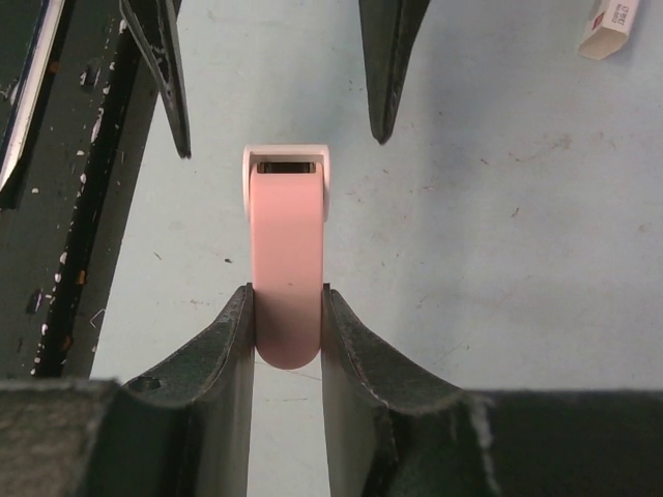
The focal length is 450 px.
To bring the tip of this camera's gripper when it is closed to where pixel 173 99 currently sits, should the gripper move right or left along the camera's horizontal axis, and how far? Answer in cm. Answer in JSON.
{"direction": "left", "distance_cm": 4.7}

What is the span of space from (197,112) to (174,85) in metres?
0.133

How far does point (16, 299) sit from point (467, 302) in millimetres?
284

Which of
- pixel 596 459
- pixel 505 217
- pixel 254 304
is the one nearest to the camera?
pixel 596 459

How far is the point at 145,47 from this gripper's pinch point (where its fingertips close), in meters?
0.107

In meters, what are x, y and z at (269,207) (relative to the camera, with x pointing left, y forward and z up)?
(0.019, 0.132, 0.012)

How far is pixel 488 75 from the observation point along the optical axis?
30.0 cm

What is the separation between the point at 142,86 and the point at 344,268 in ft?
0.616

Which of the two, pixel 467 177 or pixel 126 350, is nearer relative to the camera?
pixel 126 350

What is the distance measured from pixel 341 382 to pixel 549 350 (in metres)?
0.230

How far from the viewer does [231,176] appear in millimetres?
286

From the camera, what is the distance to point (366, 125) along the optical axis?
0.293 metres

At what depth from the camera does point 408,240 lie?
0.284 meters

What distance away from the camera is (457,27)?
304mm

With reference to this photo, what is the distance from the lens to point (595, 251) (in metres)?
0.287

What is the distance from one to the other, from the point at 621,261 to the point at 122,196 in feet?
1.042

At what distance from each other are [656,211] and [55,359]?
0.388m

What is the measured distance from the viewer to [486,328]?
27.8cm

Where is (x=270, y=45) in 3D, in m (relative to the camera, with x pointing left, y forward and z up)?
(0.042, 0.299, 0.138)

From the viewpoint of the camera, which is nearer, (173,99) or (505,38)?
(173,99)

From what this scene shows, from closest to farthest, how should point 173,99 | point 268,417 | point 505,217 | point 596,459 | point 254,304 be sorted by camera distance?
1. point 596,459
2. point 254,304
3. point 173,99
4. point 268,417
5. point 505,217

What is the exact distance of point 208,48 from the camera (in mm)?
298

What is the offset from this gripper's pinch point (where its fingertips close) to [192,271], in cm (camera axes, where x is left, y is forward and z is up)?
(7.4, 12.8, 0.2)

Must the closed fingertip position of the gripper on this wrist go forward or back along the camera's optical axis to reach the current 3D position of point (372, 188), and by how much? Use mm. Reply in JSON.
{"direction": "forward", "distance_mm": 139}

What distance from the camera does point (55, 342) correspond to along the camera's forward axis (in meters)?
0.270

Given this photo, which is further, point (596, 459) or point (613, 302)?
point (613, 302)

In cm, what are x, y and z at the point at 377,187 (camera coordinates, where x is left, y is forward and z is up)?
(-2.8, 28.8, 3.8)
